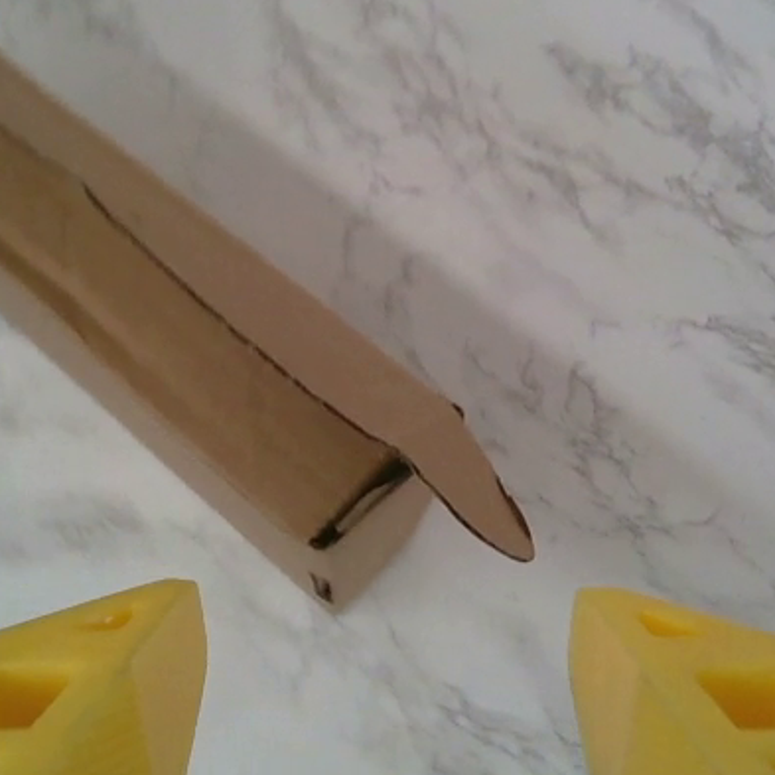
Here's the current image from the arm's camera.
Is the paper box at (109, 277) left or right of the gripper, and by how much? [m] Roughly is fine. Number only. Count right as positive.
-0.07
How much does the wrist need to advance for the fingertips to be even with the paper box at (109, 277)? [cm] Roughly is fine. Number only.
12
